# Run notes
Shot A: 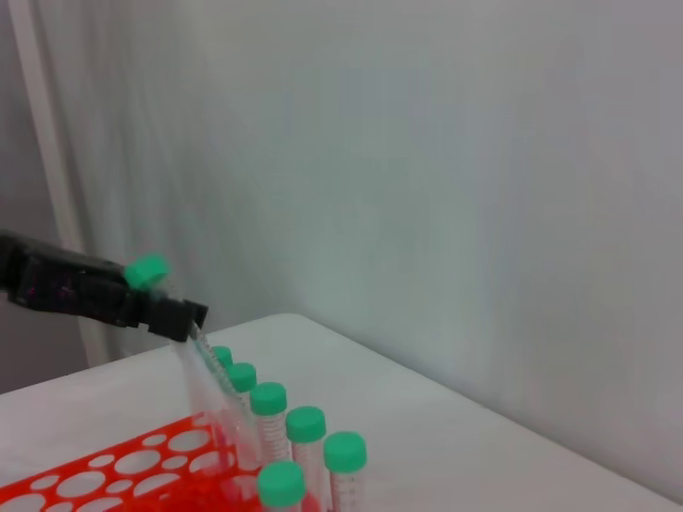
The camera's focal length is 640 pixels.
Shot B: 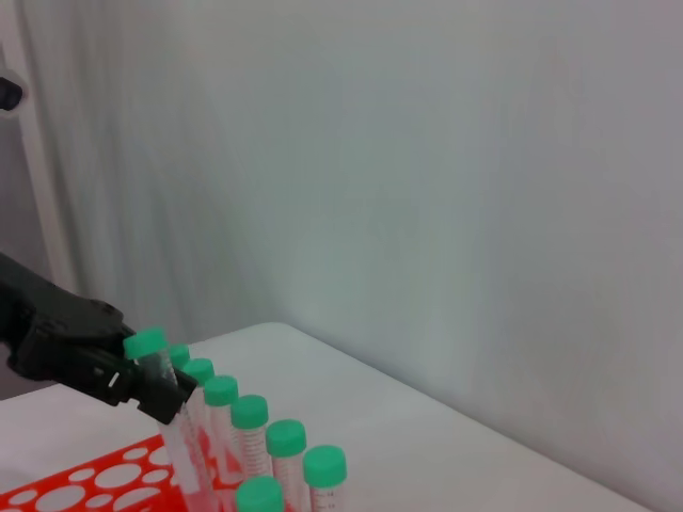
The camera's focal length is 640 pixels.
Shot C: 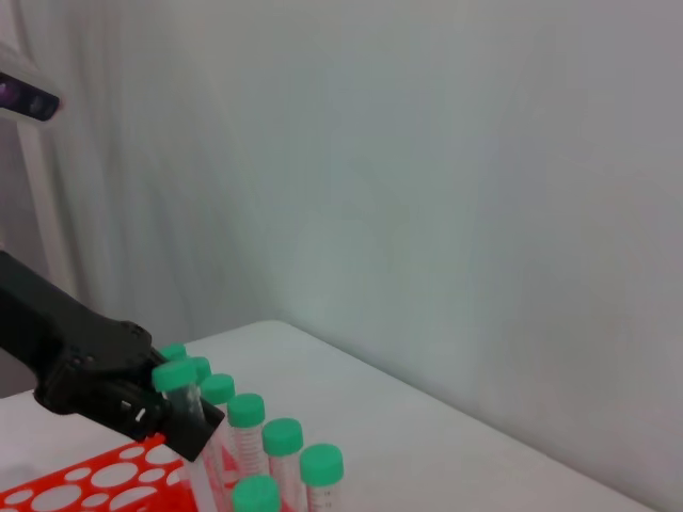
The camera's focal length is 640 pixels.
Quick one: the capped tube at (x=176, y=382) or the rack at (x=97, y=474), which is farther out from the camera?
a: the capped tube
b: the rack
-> b
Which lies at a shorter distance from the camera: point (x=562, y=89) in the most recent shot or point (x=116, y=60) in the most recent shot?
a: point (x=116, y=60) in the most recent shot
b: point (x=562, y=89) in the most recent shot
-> b
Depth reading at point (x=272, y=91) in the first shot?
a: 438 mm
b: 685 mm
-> b
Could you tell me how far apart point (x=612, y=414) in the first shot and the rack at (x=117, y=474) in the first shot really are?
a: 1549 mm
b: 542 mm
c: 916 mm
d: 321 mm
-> d
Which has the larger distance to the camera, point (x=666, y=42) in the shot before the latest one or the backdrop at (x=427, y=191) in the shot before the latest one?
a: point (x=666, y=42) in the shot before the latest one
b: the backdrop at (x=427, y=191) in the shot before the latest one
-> b
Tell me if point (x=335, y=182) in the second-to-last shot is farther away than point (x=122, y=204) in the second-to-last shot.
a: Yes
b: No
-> b
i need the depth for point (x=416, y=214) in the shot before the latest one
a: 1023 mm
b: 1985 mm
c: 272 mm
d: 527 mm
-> d
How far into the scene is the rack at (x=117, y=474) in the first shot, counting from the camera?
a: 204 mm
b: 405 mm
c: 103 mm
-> b
